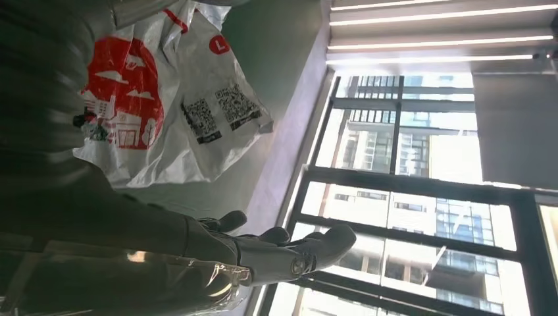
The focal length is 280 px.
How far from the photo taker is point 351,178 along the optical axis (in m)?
1.622

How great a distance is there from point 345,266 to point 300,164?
61.1 centimetres

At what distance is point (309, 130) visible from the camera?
71.72 inches

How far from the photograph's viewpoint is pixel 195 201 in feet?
1.332

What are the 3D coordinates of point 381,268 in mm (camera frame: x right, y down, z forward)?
(523, 539, 1428)

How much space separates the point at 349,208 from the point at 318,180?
0.248 meters

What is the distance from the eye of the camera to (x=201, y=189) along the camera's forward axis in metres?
0.417

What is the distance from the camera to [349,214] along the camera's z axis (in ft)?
5.234

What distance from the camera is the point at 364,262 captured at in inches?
57.90

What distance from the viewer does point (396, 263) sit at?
55.59 inches

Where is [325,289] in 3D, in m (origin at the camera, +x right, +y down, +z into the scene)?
(0.246, 0.667, 1.467)

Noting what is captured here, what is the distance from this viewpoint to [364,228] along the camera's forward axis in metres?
1.530

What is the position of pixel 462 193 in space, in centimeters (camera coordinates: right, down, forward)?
(89.0, 15.1, 135.3)

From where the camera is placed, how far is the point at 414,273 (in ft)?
4.477

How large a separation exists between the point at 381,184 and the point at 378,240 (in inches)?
11.83
